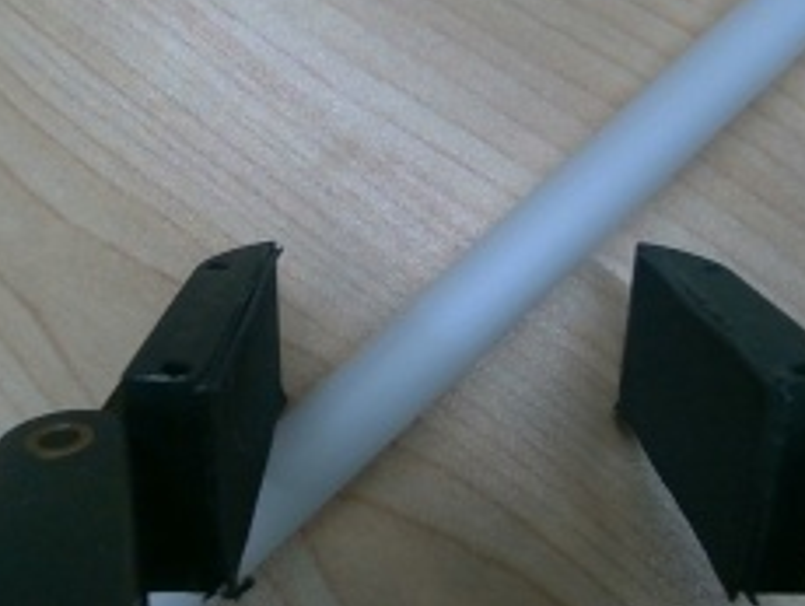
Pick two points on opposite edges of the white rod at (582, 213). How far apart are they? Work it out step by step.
True span ≈ 1.1 cm
Endpoints: (551, 179), (603, 236)
Apparent span = √((603 − 551)² + (236 − 179)²) = 77 px
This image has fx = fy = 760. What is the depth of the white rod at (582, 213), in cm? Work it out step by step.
Distance from the camera = focal length × true span / apparent span = 760 × 1.1 / 77 = 10.9 cm
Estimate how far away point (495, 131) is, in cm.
11.8
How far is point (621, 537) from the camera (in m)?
0.11
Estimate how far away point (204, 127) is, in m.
0.12
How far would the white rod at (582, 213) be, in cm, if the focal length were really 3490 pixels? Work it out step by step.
Distance from the camera = focal length × true span / apparent span = 3490 × 1.1 / 77 = 49.9 cm
